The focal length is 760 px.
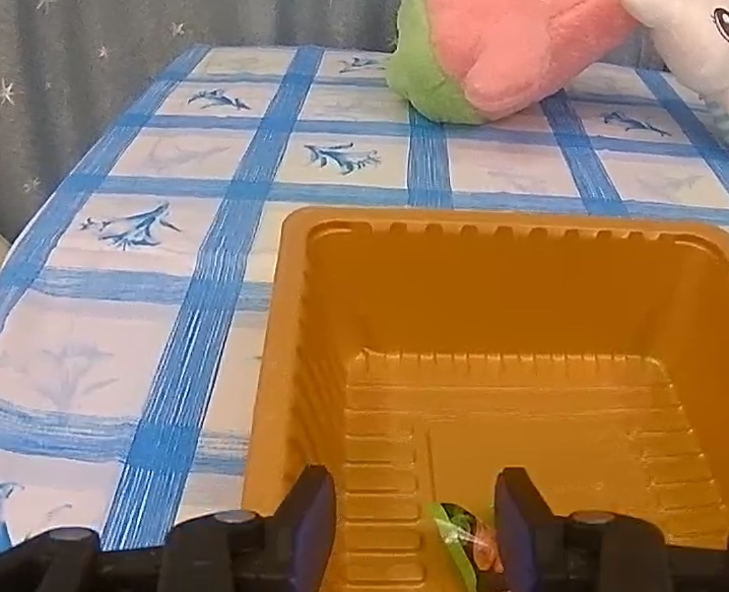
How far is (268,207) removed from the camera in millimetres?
476

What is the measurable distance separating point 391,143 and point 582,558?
0.490 m

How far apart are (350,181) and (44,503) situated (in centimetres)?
30.4

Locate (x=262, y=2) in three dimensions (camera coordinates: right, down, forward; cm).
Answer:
(-11.3, -31.5, 76.9)

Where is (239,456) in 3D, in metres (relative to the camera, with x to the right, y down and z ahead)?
(-0.053, 0.067, 0.309)

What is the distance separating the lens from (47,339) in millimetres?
364

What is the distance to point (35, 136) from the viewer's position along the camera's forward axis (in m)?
0.866

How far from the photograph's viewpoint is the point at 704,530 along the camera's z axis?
0.906ft

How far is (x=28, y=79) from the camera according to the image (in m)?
0.823

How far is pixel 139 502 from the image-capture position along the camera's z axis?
0.287 meters

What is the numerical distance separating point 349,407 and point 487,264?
3.59 inches

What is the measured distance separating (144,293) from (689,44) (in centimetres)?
41.8

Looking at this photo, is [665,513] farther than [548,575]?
Yes

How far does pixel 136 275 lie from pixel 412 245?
164 mm

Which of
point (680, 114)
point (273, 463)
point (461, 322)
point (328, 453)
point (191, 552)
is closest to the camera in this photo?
point (191, 552)

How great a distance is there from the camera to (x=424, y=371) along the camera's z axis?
355 millimetres

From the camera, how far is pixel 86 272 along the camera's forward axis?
413 mm

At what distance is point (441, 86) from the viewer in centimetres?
54.6

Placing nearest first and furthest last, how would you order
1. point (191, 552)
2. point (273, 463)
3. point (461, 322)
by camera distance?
point (191, 552)
point (273, 463)
point (461, 322)

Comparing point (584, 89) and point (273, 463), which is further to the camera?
point (584, 89)

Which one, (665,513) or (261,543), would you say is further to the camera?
(665,513)

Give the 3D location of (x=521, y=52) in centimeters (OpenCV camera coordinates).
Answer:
(11.0, -17.4, 51.1)

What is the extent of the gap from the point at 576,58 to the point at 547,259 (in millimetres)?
281
